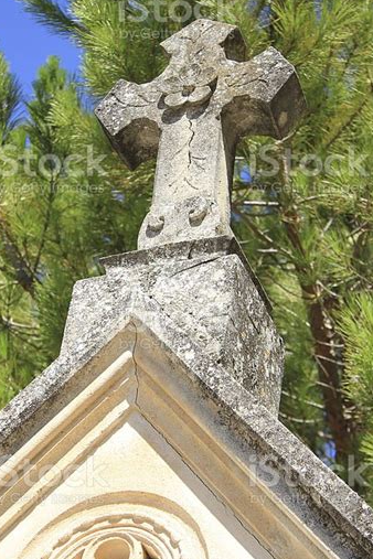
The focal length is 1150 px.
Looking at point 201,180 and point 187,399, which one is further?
point 201,180

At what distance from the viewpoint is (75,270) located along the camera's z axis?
574cm

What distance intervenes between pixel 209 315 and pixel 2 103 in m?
3.88

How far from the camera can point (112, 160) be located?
5.65 meters

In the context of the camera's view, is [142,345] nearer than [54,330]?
Yes

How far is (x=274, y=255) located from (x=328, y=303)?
437mm

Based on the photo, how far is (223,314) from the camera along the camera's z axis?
2849mm

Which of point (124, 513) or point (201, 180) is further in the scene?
point (201, 180)

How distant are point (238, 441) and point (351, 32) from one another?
355cm

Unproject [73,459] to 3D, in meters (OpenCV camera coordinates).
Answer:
(-0.26, 0.41, 2.60)

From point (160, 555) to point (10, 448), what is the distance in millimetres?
438

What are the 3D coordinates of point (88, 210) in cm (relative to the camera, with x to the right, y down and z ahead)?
(-50, -35, 584)

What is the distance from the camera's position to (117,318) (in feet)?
8.90

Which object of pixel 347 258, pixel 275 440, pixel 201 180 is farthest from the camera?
pixel 347 258

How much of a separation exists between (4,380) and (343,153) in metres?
1.91

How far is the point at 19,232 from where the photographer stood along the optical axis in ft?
19.3

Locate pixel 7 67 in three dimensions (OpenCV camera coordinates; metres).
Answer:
(-1.02, -1.20, 6.55)

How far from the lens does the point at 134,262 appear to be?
310cm

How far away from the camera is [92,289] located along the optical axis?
3.08 m

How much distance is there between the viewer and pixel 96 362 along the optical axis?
8.79 ft

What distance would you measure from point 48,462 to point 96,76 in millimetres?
3425

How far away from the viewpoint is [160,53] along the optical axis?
5.68 metres

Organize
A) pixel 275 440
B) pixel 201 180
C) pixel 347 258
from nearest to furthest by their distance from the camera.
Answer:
1. pixel 275 440
2. pixel 201 180
3. pixel 347 258
